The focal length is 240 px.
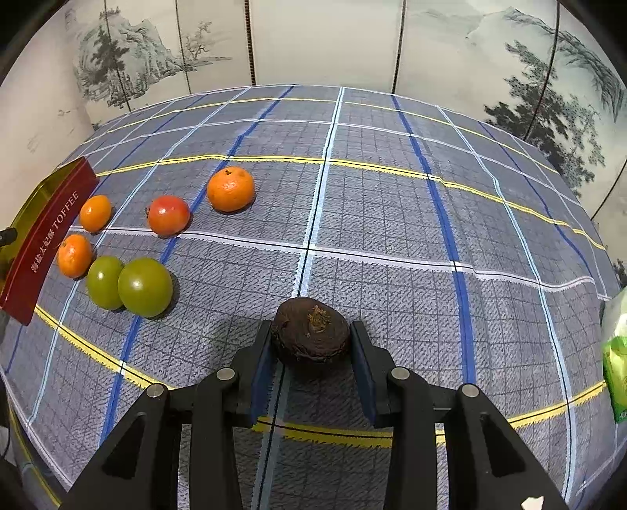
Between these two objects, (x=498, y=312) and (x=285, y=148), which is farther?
(x=285, y=148)

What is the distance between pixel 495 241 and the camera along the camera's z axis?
166mm

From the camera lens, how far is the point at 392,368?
7.9 cm

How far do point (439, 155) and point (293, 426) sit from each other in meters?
0.305

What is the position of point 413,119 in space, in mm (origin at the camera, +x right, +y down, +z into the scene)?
(163, -235, 308)

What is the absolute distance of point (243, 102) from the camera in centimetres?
34.7

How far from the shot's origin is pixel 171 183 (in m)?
0.209

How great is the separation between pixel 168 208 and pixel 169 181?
89 millimetres

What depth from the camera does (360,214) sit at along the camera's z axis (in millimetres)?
178

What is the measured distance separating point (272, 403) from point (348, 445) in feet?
0.144

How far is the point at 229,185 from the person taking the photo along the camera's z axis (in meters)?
0.163

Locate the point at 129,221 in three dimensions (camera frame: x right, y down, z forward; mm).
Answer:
(-176, -43, 181)

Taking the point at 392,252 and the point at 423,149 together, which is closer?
the point at 392,252

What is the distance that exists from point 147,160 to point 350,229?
28.6cm

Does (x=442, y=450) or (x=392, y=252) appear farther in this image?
(x=392, y=252)

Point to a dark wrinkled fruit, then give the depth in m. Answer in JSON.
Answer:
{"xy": [312, 334], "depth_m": 0.103}

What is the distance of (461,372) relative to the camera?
11.0 centimetres

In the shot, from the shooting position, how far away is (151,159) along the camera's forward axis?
24.6cm
